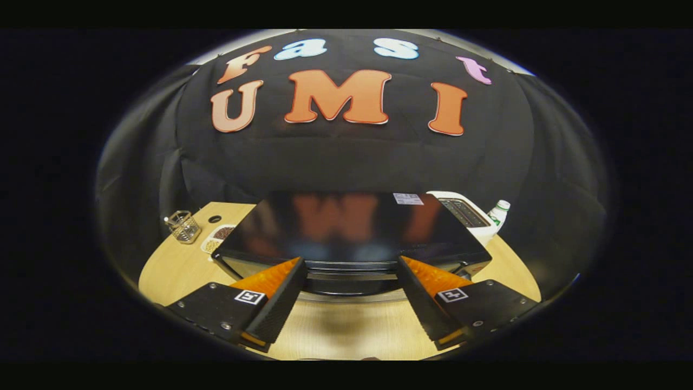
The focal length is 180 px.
Prompt: Estimate the distance from the camera to the toaster oven at pixel column 351, row 227.
Response: 24 centimeters

Prompt: Say which is nearer to the lens: the point at column 228, row 238 or the point at column 343, row 309.
Response: the point at column 228, row 238

Prompt: Find the distance between the point at column 360, row 199 and the toaster oven at pixel column 351, row 227.
Response: 10 centimeters

Prompt: Which has the larger depth value, the point at column 360, row 199 or the point at column 348, row 265?
Response: the point at column 360, row 199

Prompt: Let me know the depth of the point at column 453, row 293.
Response: 7 centimeters

Prompt: Camera-to-point at column 431, row 229 range?
Response: 25 centimeters

